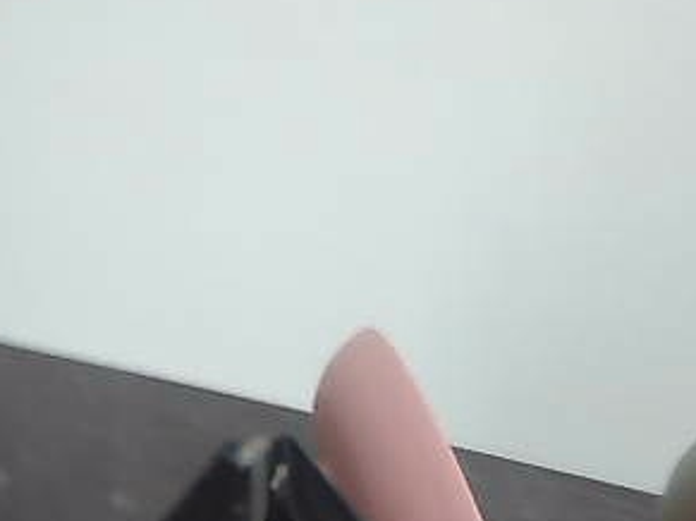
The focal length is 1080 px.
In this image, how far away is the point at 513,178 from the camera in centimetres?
78.0

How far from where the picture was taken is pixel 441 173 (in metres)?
0.768

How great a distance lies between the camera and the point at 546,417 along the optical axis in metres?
0.836

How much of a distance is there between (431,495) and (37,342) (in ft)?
1.643

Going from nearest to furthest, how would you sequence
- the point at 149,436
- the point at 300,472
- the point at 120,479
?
the point at 300,472, the point at 120,479, the point at 149,436

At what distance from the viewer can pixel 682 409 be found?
2.816 feet

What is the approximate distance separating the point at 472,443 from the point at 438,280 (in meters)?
0.131

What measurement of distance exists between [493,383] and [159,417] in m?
0.256

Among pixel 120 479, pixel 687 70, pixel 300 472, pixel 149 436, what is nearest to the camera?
pixel 300 472

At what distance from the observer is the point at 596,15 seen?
2.501 ft

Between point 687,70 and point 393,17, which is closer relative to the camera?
point 393,17

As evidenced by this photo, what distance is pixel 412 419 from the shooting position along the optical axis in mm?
319

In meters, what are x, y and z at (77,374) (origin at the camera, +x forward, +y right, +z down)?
(0.738, -0.186, 0.078)

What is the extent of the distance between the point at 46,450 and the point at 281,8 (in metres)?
0.321

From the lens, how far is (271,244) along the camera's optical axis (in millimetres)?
755

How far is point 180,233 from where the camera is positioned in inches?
29.07

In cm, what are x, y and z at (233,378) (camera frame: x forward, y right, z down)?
(77.4, -8.2, 8.5)

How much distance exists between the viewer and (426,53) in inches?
29.27

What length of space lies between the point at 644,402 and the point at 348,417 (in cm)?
57.0

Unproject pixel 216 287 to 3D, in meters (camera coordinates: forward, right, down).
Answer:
(0.754, -0.092, 0.019)

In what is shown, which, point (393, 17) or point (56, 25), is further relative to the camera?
point (393, 17)

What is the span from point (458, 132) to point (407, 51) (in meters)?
0.068

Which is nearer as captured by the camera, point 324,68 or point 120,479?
point 120,479
